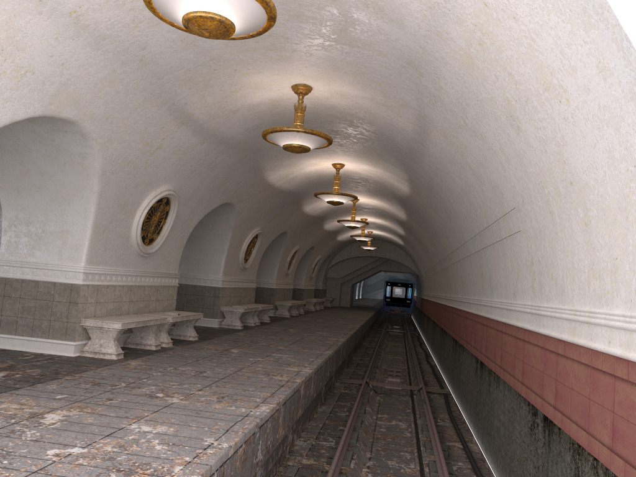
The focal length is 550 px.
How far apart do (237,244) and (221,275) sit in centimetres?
101

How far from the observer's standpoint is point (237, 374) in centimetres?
714

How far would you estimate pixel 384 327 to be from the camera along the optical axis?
29.9 m

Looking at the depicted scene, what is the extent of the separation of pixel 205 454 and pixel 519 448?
373cm

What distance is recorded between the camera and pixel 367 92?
743cm

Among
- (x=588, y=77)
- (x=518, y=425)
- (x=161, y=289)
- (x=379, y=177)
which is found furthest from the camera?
(x=379, y=177)

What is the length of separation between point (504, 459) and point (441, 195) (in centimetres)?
473

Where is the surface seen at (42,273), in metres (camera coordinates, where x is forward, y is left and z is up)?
(7.62, 3.81, -0.49)

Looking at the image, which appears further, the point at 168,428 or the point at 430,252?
the point at 430,252

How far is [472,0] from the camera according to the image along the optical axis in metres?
3.84

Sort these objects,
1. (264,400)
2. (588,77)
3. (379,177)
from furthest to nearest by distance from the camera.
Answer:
(379,177) → (264,400) → (588,77)

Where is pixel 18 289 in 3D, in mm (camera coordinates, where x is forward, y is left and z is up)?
(7647, 4161, -703)

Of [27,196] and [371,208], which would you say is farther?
[371,208]

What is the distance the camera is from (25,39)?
16.2ft

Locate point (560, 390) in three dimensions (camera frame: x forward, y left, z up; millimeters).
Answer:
(4337, -1910, -1196)

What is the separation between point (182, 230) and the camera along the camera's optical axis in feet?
34.5

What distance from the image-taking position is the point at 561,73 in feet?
11.2

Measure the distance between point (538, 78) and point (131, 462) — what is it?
371cm

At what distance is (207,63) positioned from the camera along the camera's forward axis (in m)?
6.74

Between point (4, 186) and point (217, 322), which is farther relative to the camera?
point (217, 322)

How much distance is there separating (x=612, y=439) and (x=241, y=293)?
1262cm

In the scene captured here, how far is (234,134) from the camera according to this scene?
9.25 m

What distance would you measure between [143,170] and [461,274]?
6608 millimetres
